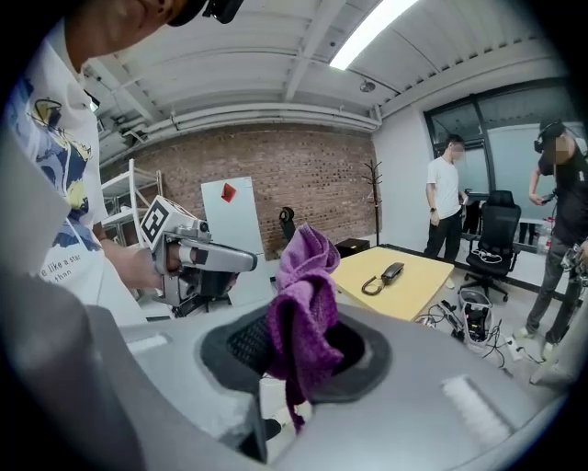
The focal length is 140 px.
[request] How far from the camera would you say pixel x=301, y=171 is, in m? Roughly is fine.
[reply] Roughly 2.16 m from the viewpoint.
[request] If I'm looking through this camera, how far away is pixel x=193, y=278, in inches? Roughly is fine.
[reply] Maybe 7 in.
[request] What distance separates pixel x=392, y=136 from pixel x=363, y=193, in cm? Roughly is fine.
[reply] approx 130 cm
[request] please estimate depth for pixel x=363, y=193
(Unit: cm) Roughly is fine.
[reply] Estimated at 259 cm.
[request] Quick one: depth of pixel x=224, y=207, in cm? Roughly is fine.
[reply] I'd estimate 132 cm.
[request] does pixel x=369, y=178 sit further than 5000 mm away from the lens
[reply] no
